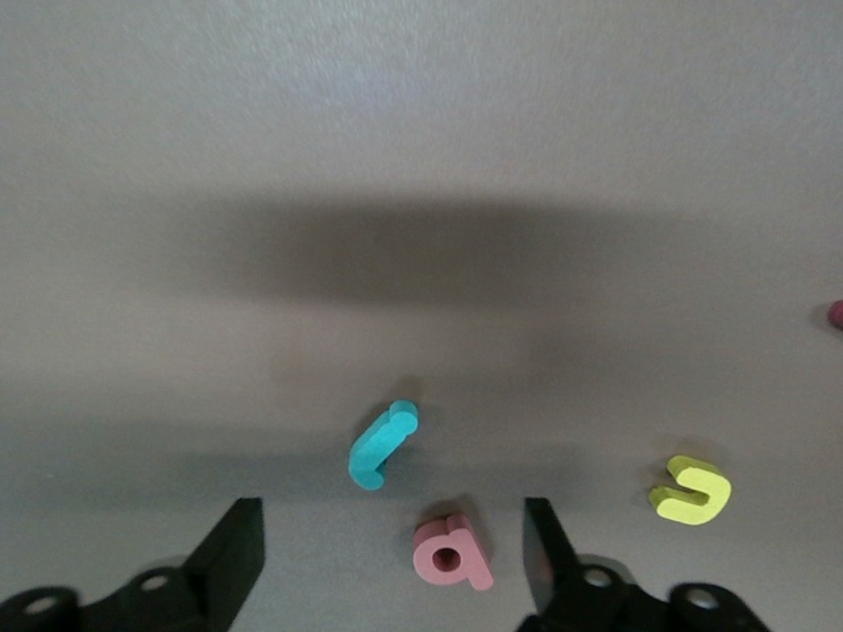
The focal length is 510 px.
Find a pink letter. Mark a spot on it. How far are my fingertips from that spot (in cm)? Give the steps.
Where the fingertips would meet: at (393, 514), depth ≈ 16.4 cm
Pink letter: at (449, 556), depth ≈ 19.2 cm
Forward = object depth - fingertip depth = 19.2 - 16.4 = 2.8 cm
Right of the fingertips ≈ 1.9 cm
Down from the fingertips ≈ 2.6 cm
Distance = √(forward² + right² + down²) = √(2.8² + 1.9² + 2.6²) = 4.3 cm
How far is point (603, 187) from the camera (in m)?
0.149
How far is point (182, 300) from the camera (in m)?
0.154
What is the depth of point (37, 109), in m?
0.133
